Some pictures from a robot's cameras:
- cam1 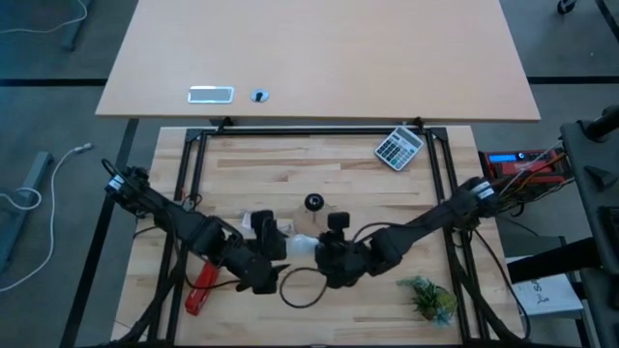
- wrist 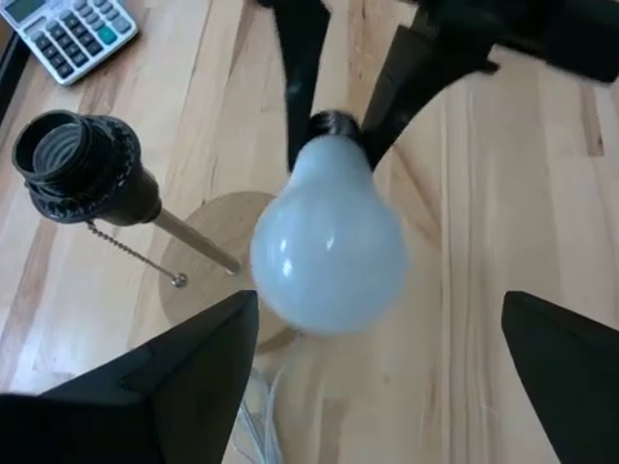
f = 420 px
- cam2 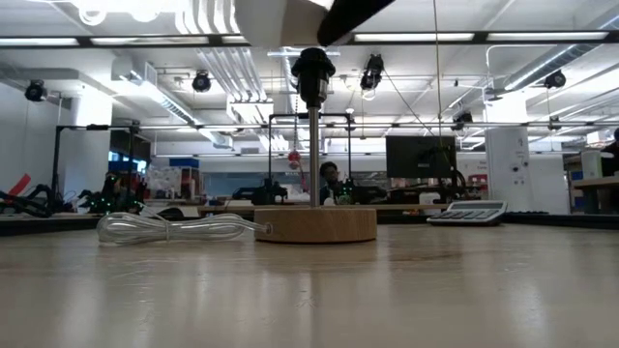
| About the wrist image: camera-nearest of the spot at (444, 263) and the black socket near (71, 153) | the black socket near (71, 153) |
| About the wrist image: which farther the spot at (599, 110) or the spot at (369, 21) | the spot at (369, 21) |
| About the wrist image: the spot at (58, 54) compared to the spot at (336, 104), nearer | the spot at (336, 104) |
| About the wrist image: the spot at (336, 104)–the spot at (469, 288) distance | 0.228 meters |
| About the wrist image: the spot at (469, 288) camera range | 0.330 meters |
